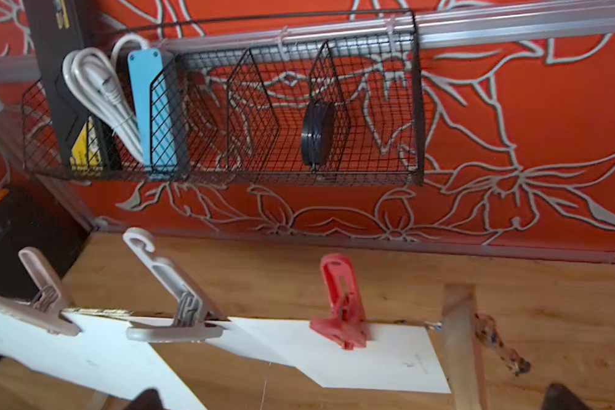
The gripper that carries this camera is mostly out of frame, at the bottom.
Distance from the fingertips to the red peg at <343, 306>: 7.7 cm.
